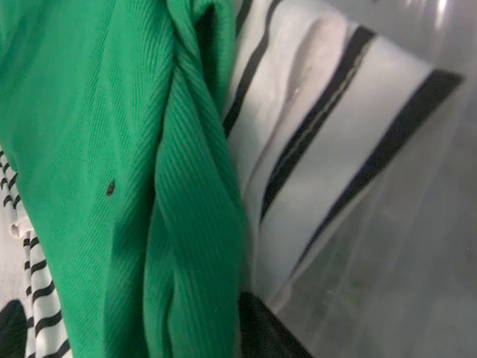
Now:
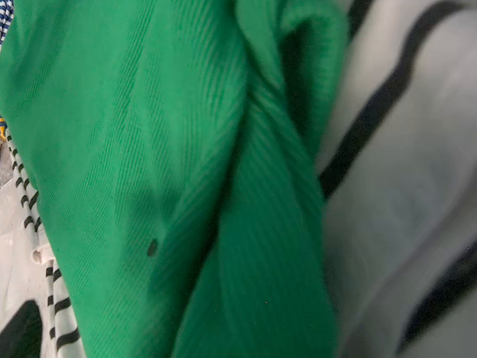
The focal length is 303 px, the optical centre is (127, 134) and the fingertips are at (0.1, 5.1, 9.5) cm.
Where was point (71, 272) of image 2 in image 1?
[47, 233]
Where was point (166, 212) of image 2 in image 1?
[123, 157]
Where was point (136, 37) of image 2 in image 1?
[103, 28]
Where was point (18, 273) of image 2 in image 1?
out of view
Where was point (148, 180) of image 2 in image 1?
[111, 137]
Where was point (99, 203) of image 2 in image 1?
[72, 169]
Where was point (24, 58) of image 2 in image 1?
[6, 56]
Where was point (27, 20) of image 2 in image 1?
[10, 21]
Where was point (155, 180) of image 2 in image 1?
[116, 136]
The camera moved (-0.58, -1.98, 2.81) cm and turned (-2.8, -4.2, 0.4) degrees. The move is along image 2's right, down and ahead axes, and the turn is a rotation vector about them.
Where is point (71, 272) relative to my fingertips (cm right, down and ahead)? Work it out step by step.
Match in image 1: (47, 233)
Lens distortion: small
Corrected for the turn = (47, 233) rotated by (2.8, 4.2, -0.4) degrees = (72, 216)
Parallax in y = 216 - 272 = -56 px
Pixels from centre = 216 - 134 = 82 px
Depth = (focal length × move down - pixels from centre × move ahead) / parallax = (303 × (-1.98) - 82 × 2.81) / (-56) = (-599.94 - 230.42) / (-56) = -830.36 / (-56) = 14.8 cm
Right of the camera ≈ -2.8 cm
Down from the camera ≈ 6.3 cm
Offset = (right, down, depth) - fingertips = (-2.8, 6.3, 14.8) - (0.1, 5.1, 9.5) = (-2.9, 1.2, 5.3) cm
Is that point where the fingertips would close? no
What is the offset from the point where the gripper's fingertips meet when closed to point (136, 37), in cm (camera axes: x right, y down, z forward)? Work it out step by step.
Match in image 1: (103, 28)
Lens distortion: small, but non-square pixels can throw off triangulation
Depth by eye ≈ 12.5 cm
Right of the camera ≈ 0.3 cm
Down from the camera ≈ -3.7 cm
Offset = (right, down, depth) - fingertips = (0.3, -3.7, 12.5) - (0.1, 5.1, 9.5) = (0.2, -8.8, 3.0) cm
Is that point where the fingertips would close? no
